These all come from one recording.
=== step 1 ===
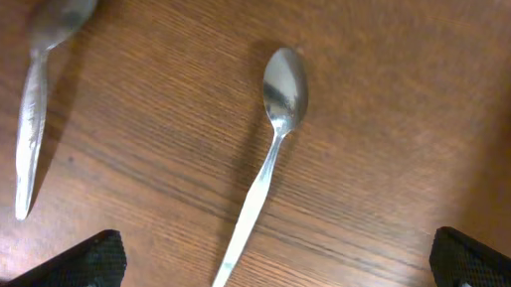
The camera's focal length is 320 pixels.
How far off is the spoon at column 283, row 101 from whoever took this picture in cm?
approximately 16.6 centimetres
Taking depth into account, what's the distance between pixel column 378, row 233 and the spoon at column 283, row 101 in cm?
approximately 9.2 centimetres
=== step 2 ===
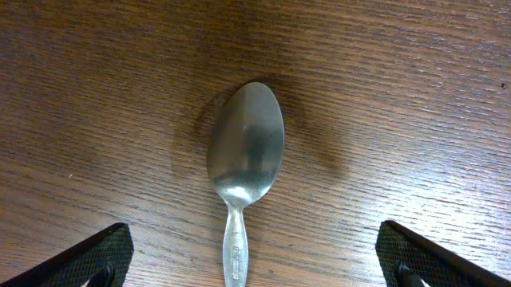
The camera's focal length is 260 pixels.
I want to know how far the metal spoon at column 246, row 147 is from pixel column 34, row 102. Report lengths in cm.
approximately 8.8 centimetres
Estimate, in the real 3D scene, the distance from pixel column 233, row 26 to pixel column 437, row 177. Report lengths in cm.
approximately 10.1 centimetres
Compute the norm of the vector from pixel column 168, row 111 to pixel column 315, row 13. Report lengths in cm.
approximately 6.5 centimetres
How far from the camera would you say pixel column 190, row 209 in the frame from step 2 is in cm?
approximately 11.9 centimetres
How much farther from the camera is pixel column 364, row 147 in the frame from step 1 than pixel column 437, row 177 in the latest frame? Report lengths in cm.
6.4 centimetres
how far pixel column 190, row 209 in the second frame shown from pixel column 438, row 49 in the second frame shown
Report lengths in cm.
approximately 11.7 centimetres
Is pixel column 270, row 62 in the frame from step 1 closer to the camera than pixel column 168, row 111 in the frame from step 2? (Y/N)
N
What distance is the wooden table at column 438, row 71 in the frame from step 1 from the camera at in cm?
approximately 16.5 centimetres
